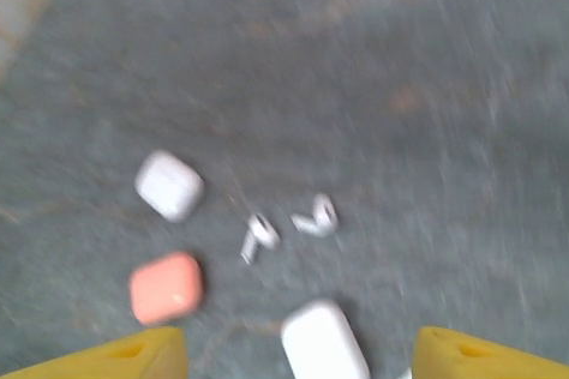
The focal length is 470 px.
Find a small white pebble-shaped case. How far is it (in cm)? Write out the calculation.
Location: (329, 366)
Opposite edges: (293, 371), (356, 342)
Apparent size = √((356 - 293)² + (371 - 342)²) = 69 px
Actual size ≈ 4.3 cm
Distance from the camera = focal length × actual size / apparent size = 470 × 4.3 / 69 = 29.3 cm
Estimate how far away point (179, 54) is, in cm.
46.5
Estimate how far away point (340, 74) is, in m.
0.368
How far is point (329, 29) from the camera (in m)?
0.390
